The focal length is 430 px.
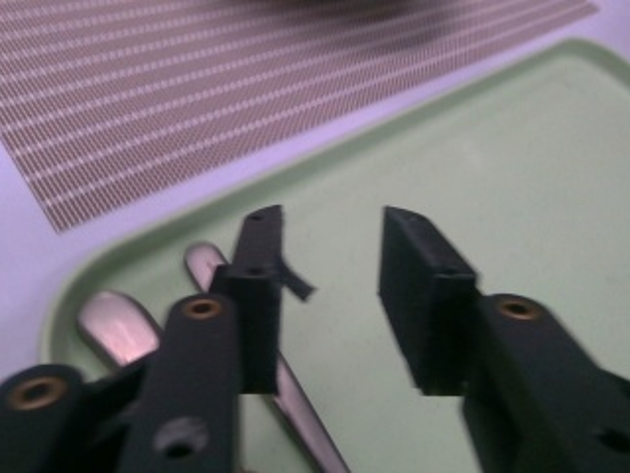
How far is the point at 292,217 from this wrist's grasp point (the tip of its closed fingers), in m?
0.056

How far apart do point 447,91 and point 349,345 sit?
149mm

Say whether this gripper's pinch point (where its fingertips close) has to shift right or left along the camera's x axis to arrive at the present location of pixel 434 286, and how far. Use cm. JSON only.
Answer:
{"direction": "right", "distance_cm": 1.8}

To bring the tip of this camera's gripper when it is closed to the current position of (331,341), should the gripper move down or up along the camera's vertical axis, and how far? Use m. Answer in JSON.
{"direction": "down", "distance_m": 0.033}

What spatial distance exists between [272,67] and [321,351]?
0.477 ft

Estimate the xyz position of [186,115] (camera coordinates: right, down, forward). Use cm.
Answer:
(-5.6, -5.3, 18.2)

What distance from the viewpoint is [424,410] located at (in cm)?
14.1

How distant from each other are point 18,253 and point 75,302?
0.106 feet

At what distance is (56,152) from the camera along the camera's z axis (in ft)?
0.506

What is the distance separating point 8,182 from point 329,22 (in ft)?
0.630

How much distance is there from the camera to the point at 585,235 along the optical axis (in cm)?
21.1

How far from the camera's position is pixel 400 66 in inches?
9.80

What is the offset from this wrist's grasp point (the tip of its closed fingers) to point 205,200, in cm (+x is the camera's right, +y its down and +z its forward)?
(-4.1, -1.5, 3.5)

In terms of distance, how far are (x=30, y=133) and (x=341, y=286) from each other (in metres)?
0.131

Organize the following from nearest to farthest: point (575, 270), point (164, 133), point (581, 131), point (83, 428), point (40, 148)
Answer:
point (83, 428), point (40, 148), point (164, 133), point (575, 270), point (581, 131)

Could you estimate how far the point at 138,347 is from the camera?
11.8cm

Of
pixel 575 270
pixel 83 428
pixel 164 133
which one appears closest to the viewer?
pixel 83 428

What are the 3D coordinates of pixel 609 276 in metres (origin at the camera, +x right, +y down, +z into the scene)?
(0.133, 0.018, 0.201)

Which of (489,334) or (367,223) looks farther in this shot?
(367,223)

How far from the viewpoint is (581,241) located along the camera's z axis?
0.208 m

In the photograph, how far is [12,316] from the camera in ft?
0.398

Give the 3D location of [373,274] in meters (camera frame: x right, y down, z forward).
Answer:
(0.022, 0.015, 0.163)

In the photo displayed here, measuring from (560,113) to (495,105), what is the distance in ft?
0.157

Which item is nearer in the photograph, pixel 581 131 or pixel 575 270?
pixel 575 270

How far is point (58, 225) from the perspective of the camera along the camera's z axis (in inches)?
5.50

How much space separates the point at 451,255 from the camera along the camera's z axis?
0.085 m
